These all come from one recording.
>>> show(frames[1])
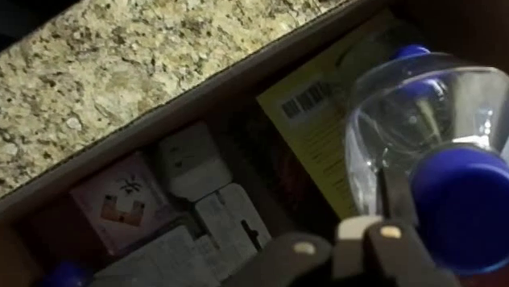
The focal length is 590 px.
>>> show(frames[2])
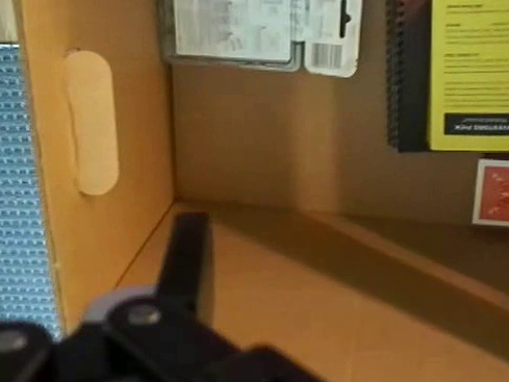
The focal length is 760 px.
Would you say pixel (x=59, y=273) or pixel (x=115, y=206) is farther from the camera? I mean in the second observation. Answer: Pixel (x=115, y=206)
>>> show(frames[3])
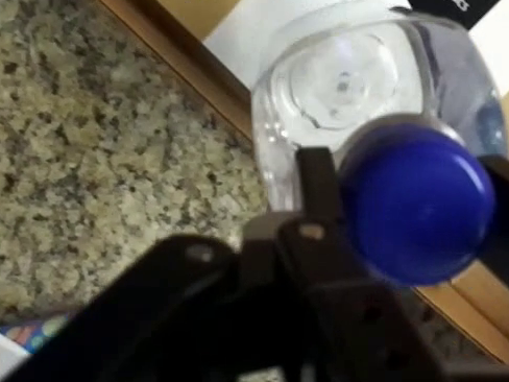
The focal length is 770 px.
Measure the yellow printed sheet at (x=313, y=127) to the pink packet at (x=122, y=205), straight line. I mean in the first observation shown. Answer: 16.6 cm
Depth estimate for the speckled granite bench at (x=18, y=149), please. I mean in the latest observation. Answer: 43.7 cm
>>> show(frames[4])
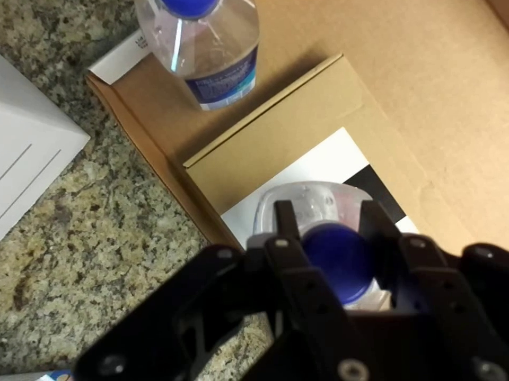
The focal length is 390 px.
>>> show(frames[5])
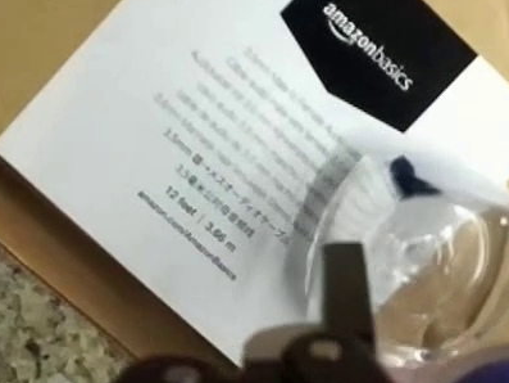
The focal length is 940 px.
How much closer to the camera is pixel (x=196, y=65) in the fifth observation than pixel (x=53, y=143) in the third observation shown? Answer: 13.5 cm
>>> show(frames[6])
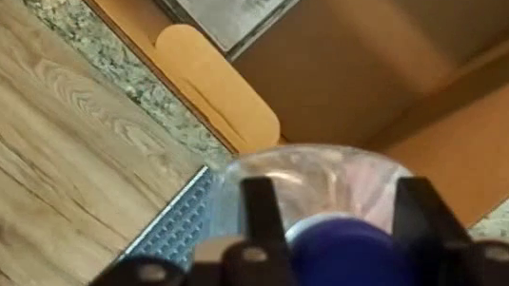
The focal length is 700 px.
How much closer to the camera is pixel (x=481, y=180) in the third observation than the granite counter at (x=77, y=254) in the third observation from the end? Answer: 19.9 cm
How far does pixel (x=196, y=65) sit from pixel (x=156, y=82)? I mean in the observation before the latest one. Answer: 1.4 cm
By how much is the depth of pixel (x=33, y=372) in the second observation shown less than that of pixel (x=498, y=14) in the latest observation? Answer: 54.2 cm
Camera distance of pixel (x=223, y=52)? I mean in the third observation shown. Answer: 38.5 cm
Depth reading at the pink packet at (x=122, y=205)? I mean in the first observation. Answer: 49.1 cm
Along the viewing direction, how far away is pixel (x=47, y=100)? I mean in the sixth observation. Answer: 151.7 cm
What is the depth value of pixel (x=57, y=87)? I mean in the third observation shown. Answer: 42.7 cm
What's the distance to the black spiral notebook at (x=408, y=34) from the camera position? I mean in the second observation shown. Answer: 63.9 cm
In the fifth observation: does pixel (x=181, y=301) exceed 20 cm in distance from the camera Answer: Yes
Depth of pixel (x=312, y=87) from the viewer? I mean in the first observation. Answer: 50.5 cm
